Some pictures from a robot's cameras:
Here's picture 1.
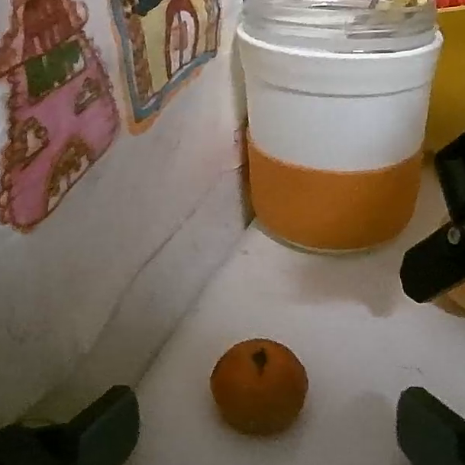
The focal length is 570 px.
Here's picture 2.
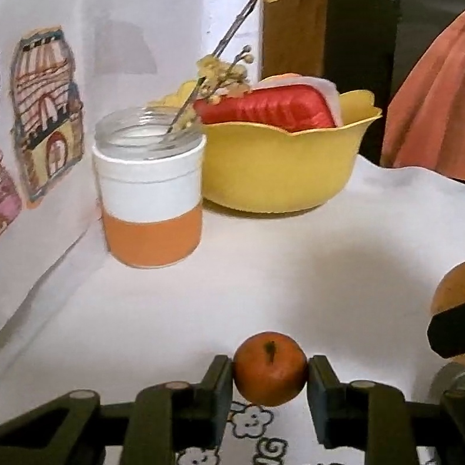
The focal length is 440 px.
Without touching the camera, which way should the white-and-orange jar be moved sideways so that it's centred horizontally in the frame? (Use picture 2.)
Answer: Right
